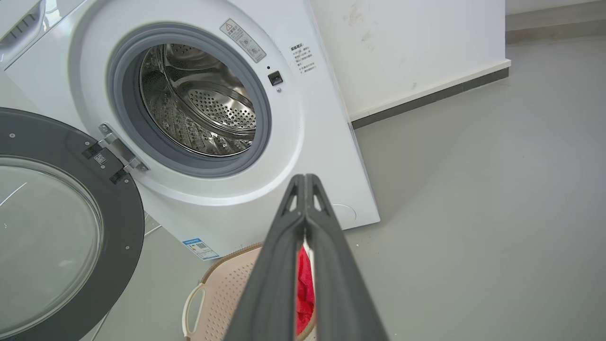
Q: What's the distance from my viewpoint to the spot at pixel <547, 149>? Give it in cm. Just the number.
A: 61.9
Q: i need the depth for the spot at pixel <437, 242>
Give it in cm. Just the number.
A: 56.8
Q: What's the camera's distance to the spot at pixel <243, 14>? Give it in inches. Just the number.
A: 14.6
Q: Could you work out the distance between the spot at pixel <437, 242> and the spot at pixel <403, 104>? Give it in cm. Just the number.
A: 66.2
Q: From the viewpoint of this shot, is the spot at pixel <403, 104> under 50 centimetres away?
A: nope
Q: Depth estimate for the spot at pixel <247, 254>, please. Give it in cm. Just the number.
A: 60.3
